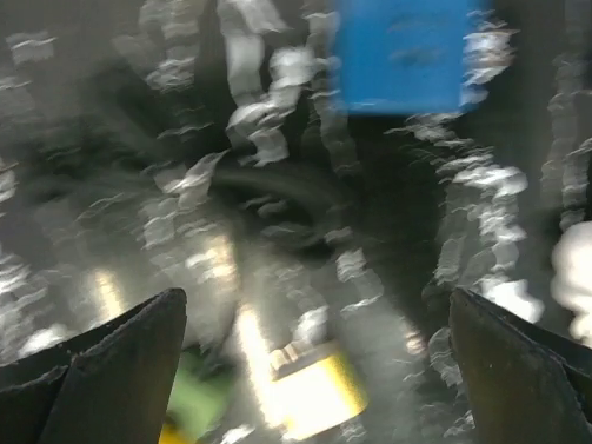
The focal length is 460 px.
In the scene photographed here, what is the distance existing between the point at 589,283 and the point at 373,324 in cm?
12.4

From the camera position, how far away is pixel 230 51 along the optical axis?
26.9 centimetres

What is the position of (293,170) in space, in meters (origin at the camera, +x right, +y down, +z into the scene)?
(-0.001, -0.030, 0.273)

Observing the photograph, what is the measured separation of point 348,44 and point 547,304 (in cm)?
19.4

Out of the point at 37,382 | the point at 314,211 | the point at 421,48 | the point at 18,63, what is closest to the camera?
the point at 37,382

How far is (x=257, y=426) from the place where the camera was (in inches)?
12.55

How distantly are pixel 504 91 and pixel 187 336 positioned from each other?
0.247 m

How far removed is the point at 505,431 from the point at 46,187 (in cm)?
30.0

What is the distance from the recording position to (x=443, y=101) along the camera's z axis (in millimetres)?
199

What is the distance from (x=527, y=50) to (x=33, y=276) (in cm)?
33.9

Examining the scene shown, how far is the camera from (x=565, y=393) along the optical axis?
7.5cm

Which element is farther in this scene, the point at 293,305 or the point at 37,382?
the point at 293,305

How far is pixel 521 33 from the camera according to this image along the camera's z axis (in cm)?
24.2

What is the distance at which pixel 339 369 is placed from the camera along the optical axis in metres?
0.284

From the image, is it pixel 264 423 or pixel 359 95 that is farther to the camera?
pixel 264 423

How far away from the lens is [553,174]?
0.254 meters

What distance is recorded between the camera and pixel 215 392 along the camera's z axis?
0.298m

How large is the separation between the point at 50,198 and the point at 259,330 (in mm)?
160

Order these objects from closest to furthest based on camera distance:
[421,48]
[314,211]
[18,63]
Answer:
[421,48] < [314,211] < [18,63]

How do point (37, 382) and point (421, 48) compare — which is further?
point (421, 48)

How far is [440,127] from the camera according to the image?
259 mm

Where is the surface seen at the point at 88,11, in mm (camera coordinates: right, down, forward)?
(-120, -122, 277)

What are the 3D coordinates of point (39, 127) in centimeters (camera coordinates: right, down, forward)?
(-16.0, -5.8, 29.7)
